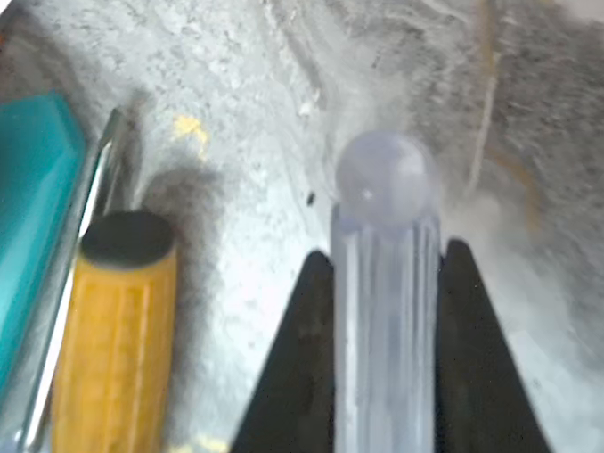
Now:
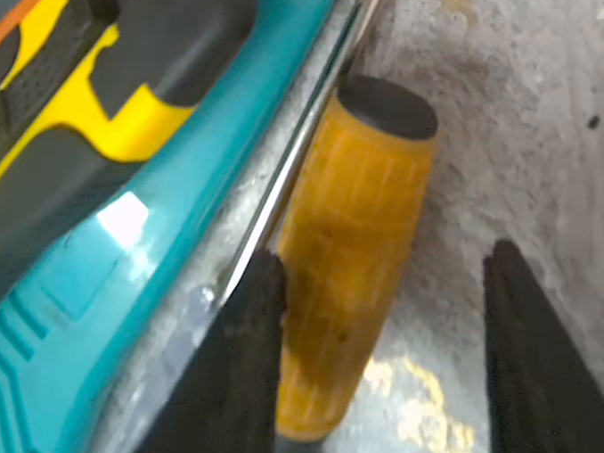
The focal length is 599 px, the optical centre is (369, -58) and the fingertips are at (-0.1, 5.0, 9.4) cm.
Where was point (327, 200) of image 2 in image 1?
[80, 338]
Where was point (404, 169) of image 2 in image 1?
[139, 295]
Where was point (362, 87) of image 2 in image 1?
[100, 231]
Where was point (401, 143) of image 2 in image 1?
[135, 271]
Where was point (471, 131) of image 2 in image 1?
[219, 230]
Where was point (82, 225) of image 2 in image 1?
out of view
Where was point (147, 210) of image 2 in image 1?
out of view
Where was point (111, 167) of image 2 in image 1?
out of view
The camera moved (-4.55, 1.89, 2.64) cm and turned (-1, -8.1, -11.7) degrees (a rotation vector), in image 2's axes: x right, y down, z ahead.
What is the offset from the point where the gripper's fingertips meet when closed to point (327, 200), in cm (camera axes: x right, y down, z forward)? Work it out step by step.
Match in image 1: (80, 338)
Lens distortion: small
Corrected for the turn = (80, 338) rotated by (1, 8.1, 11.7) degrees = (114, 246)
Disparity in x = 114 - 327 = -213 px
Pixels from centre = 114 - 369 = -255 px
Depth = (focal length * move right - pixels from centre * move ahead) / disparity = (599 * (-4.55) - (-255) * 2.64) / (-213) = (-2725.45 - (-673.2)) / (-213) = -2052.25 / (-213) = 9.6 cm
Right of the camera: about -0.7 cm
Down from the camera: about 3.9 cm
Offset = (right, down, depth) - fingertips = (-0.7, 3.9, 9.6) - (-0.1, 5.0, 9.4) = (-0.6, -1.1, 0.2) cm
Between the fingers? maybe
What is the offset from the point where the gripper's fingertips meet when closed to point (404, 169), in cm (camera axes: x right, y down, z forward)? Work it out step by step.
Match in image 1: (139, 295)
Lens distortion: small
Corrected for the turn = (139, 295) rotated by (1, 8.1, 11.7) degrees = (172, 222)
Disparity in x = 172 - 404 = -232 px
Pixels from centre = 172 - 369 = -197 px
Depth = (focal length * move right - pixels from centre * move ahead) / disparity = (599 * (-4.55) - (-197) * 2.64) / (-232) = (-2725.45 - (-520.08)) / (-232) = -2205.37 / (-232) = 9.5 cm
Right of the camera: about 0.6 cm
Down from the camera: about 3.4 cm
Offset = (right, down, depth) - fingertips = (0.6, 3.4, 9.5) - (-0.1, 5.0, 9.4) = (0.7, -1.6, 0.1) cm
Between the fingers? maybe
